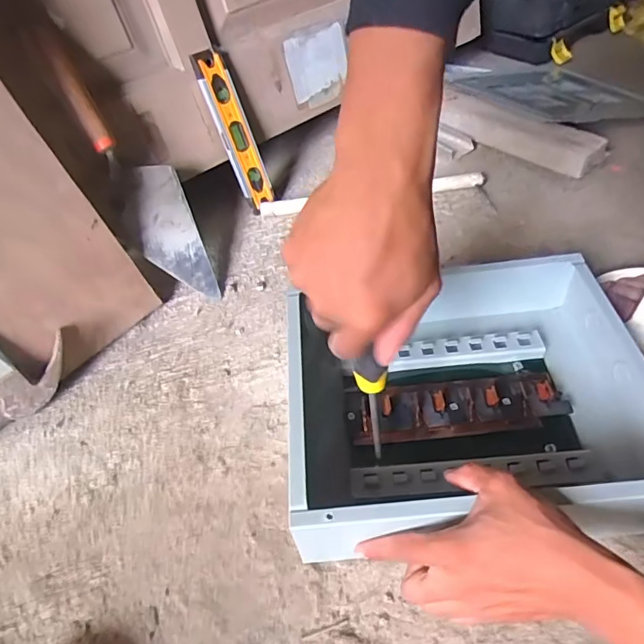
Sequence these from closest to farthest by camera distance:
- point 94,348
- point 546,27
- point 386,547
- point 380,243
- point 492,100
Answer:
point 380,243, point 386,547, point 94,348, point 492,100, point 546,27

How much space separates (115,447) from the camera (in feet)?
1.615

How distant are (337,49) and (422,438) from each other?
60.9 cm

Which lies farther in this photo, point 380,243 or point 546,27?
point 546,27

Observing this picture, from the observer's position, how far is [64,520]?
17.56 inches

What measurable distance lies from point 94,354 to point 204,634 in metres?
0.333

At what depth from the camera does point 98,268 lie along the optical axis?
551 millimetres

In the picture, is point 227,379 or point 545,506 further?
point 227,379

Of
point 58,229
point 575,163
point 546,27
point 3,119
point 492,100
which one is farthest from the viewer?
point 546,27

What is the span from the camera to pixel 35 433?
1.680 ft

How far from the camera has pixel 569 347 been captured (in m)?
0.542

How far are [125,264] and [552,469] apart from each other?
1.598ft

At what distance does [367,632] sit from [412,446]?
0.502 feet

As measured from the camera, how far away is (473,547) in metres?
0.316

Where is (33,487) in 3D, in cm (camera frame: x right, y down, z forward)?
(-27.6, 15.8, 47.1)

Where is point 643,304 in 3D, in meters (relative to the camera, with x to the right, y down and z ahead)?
(0.320, -0.017, 0.492)

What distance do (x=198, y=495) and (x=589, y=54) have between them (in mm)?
1094

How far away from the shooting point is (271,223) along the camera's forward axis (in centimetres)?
71.3

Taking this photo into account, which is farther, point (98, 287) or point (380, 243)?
point (98, 287)

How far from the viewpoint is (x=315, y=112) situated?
76.4cm

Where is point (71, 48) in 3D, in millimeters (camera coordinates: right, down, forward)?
(-280, -306, 551)

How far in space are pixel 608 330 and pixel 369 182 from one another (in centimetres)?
33.9

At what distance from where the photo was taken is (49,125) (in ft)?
1.855
